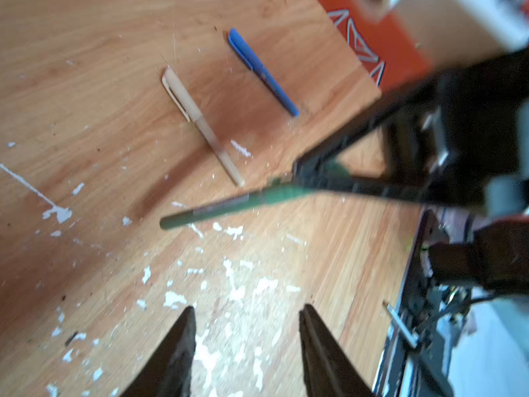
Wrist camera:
Is the tan pen at x=173, y=84 neither right of the centre nor in the exact middle of the photo?
Answer: yes
To come at the tan pen at x=173, y=84 from its side facing away from the gripper, should you approach it from its left or right, in the camera's view?
Answer: left
